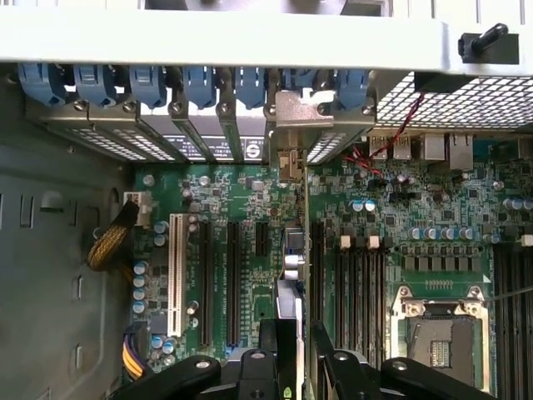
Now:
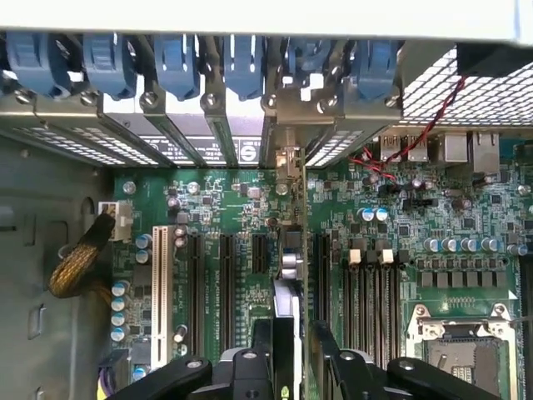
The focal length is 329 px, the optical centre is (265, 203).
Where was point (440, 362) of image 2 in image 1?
[420, 337]
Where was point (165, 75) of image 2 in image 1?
[189, 89]
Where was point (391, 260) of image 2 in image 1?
[377, 245]
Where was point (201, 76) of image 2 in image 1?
[217, 89]
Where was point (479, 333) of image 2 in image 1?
[456, 312]
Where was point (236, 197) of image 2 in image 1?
[242, 189]
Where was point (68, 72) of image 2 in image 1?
[115, 87]
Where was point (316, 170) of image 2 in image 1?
[312, 166]
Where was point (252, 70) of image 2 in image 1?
[257, 85]
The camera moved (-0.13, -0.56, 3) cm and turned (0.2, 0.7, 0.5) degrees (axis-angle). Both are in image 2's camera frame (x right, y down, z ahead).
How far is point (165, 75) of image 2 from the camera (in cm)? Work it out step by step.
Match in image 1: (189, 89)
Lens distortion: small
With the camera's turn undone = (189, 89) rotated by (-0.2, -0.7, -0.5) degrees = (184, 91)
Shift in x = 184 - 165 = 19 px
Pixels from centre = 184 - 265 = -81 px
Depth = (focal length · move right - pixels from centre · move ahead) / shift = (329 · (-0.13) - (-81) · 3) / 19 = (-42.77 - (-243)) / 19 = 200.23 / 19 = 10.5 cm
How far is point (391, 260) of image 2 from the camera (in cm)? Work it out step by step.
Match in image 1: (377, 245)
Lens distortion: small
With the camera's turn undone = (377, 245) rotated by (-0.2, -0.7, -0.5) degrees = (373, 245)
Shift in x = 373 - 391 = -18 px
Pixels from centre = 373 - 265 = 108 px
Depth = (focal length · move right - pixels from centre · move ahead) / shift = (329 · (-0.13) - 108 · 3) / (-18) = (-42.77 - 324) / (-18) = -366.77 / (-18) = 20.4 cm
